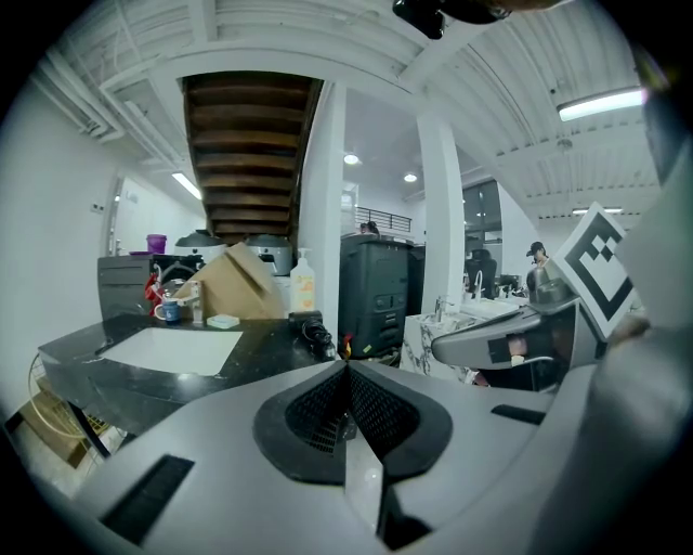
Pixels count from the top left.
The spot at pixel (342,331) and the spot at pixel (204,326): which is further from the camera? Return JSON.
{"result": "spot at pixel (342,331)"}
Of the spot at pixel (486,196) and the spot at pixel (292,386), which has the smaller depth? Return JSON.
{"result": "spot at pixel (292,386)"}
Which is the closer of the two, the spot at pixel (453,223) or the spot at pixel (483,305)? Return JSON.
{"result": "spot at pixel (453,223)"}
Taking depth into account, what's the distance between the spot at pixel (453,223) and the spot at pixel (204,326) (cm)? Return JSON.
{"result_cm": 158.7}
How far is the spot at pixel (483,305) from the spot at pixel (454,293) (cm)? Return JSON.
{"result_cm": 62.3}
